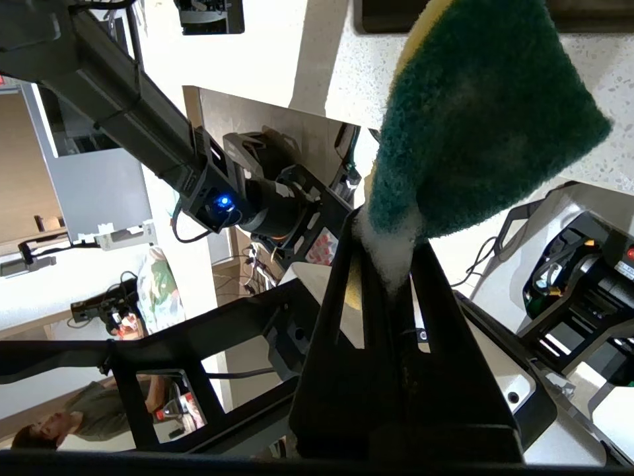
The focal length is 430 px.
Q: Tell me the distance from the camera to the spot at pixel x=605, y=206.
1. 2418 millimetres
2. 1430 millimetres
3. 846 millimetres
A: 3
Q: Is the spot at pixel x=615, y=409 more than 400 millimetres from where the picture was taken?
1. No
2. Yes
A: 2
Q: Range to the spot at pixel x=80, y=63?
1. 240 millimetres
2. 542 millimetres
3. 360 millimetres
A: 3
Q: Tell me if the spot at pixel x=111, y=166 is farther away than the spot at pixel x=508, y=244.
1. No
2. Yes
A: 2
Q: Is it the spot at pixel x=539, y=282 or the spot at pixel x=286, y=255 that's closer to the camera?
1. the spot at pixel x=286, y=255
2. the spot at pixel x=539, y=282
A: 1
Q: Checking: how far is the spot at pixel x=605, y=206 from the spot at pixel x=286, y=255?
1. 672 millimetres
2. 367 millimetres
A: 1
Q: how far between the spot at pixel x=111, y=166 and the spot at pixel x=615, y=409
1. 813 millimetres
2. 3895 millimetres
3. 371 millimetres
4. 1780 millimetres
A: 4
